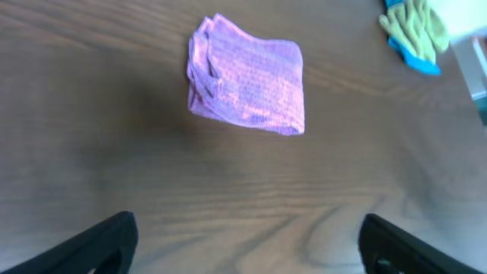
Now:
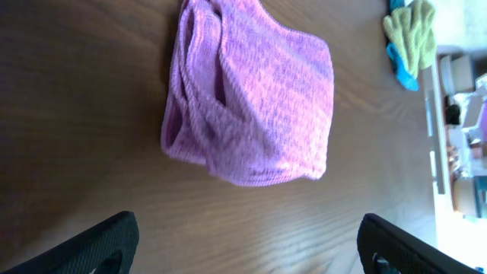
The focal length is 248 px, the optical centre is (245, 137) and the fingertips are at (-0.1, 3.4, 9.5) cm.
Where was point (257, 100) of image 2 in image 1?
[234, 76]
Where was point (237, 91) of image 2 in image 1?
[216, 69]
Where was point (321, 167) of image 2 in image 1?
[293, 117]
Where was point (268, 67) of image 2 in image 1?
[239, 58]
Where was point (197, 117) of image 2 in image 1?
[199, 85]
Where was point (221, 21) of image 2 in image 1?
[207, 40]
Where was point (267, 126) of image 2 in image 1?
[242, 89]
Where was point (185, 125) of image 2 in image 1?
[196, 93]
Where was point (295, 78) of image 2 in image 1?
[261, 63]
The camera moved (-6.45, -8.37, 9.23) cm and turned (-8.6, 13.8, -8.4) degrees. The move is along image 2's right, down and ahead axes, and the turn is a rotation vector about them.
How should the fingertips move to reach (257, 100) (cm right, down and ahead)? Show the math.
In image 1: (234, 76)
Lens distortion: small
With the camera's turn undone = (234, 76) rotated by (8.6, -13.8, 8.4) degrees = (183, 26)
Shift in x = 183 - 257 = -74 px
Pixels from centre = 183 - 245 = -62 px
Depth = (focal length · move right - pixels from centre · move ahead) / shift = (248 · (-6.45) - (-62) · 9.23) / (-74) = (-1599.6 - (-572.26)) / (-74) = -1027.34 / (-74) = 13.9 cm
Right of the camera = (x - centre x) · depth / focal length = (257 - 245) · 13.9 / 248 = 0.7 cm
Down from the camera = (y - centre y) · depth / focal length = (100 - 137) · 13.9 / 248 = -2.1 cm
Offset = (right, down, depth) - fingertips = (0.7, -2.1, 13.9) - (-0.1, 3.4, 9.5) = (0.8, -5.5, 4.4) cm
Is that point where the fingertips would close? no
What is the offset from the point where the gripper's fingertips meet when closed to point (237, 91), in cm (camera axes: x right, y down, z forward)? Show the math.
In image 1: (216, 69)
Lens distortion: small
With the camera's turn undone = (216, 69) rotated by (8.6, -13.8, 8.4) degrees = (164, 13)
Shift in y = 13 - 91 = -78 px
Pixels from centre = 13 - 137 = -124 px
Depth = (focal length · move down - pixels from centre · move ahead) / shift = (248 · (-8.37) - (-124) · 9.23) / (-78) = (-2075.76 - (-1144.52)) / (-78) = -931.24 / (-78) = 11.9 cm
Right of the camera = (x - centre x) · depth / focal length = (237 - 245) · 11.9 / 248 = -0.4 cm
Down from the camera = (y - centre y) · depth / focal length = (91 - 137) · 11.9 / 248 = -2.2 cm
Offset = (right, down, depth) - fingertips = (-0.4, -2.2, 11.9) - (-0.1, 3.4, 9.5) = (-0.3, -5.6, 2.4) cm
Is that point where the fingertips would close? no
